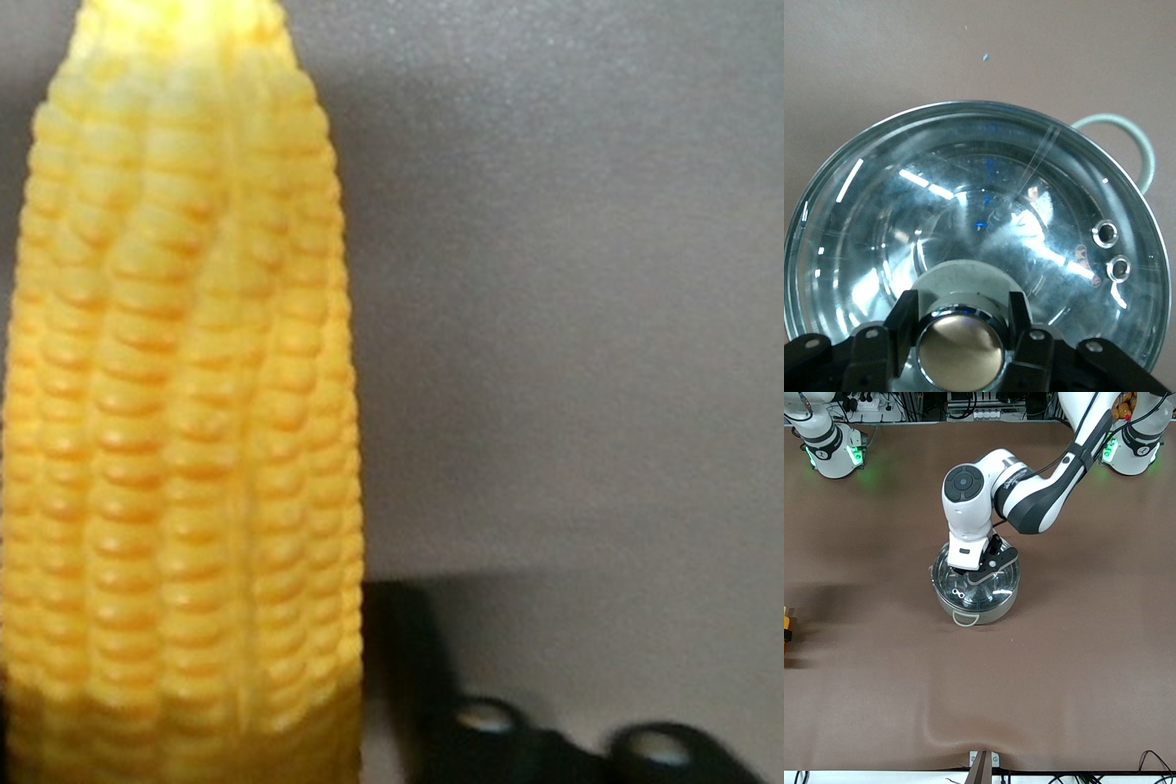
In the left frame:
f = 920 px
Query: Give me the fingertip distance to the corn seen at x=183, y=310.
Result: 8.6 centimeters
